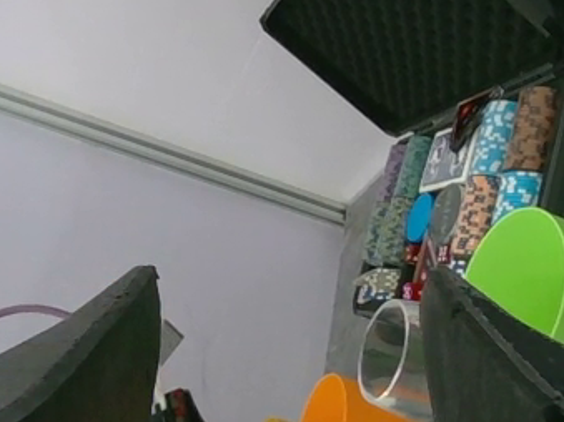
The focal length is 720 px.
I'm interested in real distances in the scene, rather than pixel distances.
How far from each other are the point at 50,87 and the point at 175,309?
365mm

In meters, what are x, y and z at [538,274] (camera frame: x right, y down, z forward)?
(0.125, 0.031, 0.349)

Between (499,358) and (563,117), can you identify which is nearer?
(499,358)

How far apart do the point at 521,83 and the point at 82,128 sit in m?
0.683

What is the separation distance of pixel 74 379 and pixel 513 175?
1.621ft

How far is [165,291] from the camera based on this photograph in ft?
3.391

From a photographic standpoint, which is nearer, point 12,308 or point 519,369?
point 519,369

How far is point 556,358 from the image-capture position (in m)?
0.095

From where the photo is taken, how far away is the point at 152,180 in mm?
1094

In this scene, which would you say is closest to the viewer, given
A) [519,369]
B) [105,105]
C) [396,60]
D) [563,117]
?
[519,369]

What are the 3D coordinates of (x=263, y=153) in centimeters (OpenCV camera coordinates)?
(-2.7, -8.7, 108.5)

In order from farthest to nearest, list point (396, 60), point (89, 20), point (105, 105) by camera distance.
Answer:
point (105, 105) → point (89, 20) → point (396, 60)

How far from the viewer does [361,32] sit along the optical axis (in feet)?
2.259

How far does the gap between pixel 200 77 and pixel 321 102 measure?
0.165 metres

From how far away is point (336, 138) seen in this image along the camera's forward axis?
1019 mm

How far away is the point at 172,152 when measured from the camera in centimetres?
110.2

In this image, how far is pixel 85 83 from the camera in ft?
3.307

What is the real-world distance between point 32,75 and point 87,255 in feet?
0.866

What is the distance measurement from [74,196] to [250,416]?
1.311 ft

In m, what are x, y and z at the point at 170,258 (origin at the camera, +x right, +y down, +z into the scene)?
(-0.162, 0.069, 1.056)

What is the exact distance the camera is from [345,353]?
36.74 inches

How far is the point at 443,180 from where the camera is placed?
2.208ft
